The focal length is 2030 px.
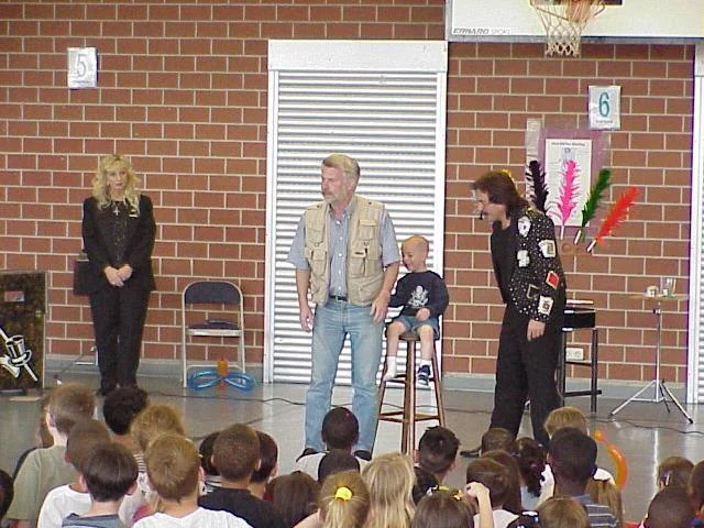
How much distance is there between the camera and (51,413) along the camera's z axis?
24.7 ft

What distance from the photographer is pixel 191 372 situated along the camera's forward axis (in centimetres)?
1612

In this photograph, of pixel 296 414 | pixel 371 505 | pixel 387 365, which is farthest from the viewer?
pixel 296 414

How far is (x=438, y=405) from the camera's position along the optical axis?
11364 millimetres

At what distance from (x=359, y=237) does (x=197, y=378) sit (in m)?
5.28

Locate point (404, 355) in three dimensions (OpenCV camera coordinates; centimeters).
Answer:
(41, 72, 1580)

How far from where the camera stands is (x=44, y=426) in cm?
773

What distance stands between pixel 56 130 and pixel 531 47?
3.89 m

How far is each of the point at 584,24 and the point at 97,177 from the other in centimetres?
364

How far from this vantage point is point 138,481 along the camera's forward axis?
22.7 feet

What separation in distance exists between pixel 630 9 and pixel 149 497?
28.4ft

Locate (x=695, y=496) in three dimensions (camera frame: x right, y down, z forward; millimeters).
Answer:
(1090, 738, 6430)

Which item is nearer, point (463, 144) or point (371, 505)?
point (371, 505)

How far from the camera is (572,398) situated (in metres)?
15.2

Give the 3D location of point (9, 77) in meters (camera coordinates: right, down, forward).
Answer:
(-2.76, -1.50, 16.34)

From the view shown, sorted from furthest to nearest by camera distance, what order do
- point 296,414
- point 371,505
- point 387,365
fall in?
point 296,414 > point 387,365 > point 371,505

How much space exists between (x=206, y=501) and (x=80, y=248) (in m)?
10.2

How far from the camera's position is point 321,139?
15.9m

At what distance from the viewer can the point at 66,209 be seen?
1633cm

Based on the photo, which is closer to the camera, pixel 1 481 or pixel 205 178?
pixel 1 481

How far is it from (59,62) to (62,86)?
0.64 feet

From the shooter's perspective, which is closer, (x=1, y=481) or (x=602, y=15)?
(x=1, y=481)

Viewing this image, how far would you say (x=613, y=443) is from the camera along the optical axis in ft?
41.0
